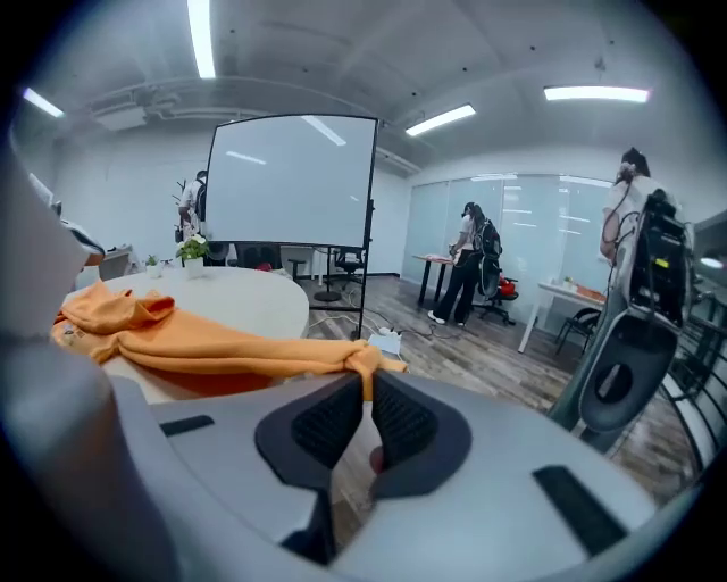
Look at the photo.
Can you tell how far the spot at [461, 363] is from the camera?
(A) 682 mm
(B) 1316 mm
(B) 1316 mm
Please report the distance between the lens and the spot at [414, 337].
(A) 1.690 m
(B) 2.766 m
(A) 1.690 m
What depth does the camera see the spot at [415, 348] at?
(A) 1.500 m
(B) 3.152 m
(A) 1.500 m
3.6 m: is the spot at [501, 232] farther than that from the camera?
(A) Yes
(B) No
(B) No
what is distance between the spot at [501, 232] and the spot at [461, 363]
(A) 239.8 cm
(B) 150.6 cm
(A) 239.8 cm
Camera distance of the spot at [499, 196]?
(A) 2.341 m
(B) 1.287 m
(A) 2.341 m
